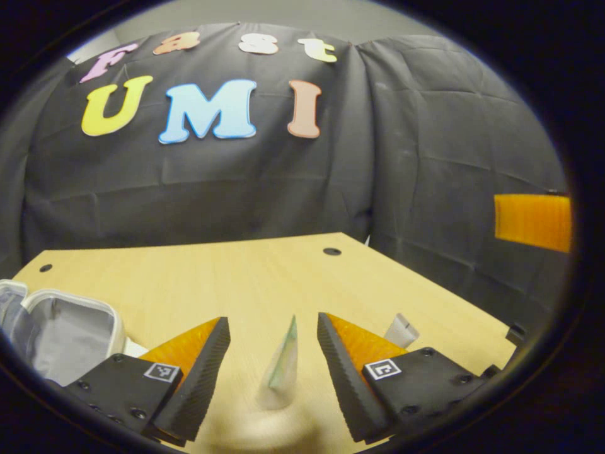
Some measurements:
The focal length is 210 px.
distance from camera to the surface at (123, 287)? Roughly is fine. Roughly 29 centimeters.
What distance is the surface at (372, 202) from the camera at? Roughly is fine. Roughly 111 centimeters.
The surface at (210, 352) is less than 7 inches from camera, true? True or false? True.
